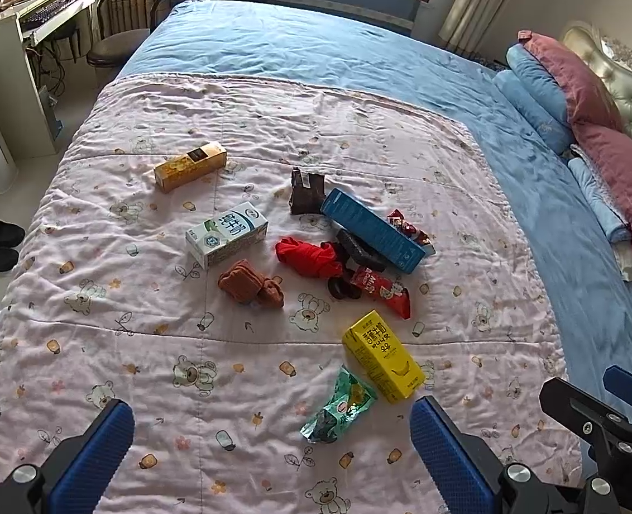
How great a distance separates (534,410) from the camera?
0.48 m

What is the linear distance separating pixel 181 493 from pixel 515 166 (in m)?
1.18

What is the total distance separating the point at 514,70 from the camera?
4.514 feet

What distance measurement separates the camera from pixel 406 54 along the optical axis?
4.280 feet

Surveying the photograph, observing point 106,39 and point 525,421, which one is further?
point 106,39

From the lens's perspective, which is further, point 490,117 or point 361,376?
point 490,117

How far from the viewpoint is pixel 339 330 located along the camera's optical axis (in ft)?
1.54

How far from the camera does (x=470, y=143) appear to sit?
889 millimetres

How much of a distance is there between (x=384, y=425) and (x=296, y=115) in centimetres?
65.0

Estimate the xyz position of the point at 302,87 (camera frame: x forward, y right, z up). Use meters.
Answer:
(0.833, -0.023, 0.451)

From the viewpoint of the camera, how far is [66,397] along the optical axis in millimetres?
311

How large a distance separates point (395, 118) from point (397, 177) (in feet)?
0.81

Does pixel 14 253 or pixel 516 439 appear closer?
pixel 516 439

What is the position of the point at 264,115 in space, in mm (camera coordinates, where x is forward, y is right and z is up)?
(711, -104, 316)

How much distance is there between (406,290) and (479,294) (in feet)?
0.55

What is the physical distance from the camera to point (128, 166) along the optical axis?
54.7 centimetres

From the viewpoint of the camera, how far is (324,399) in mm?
408
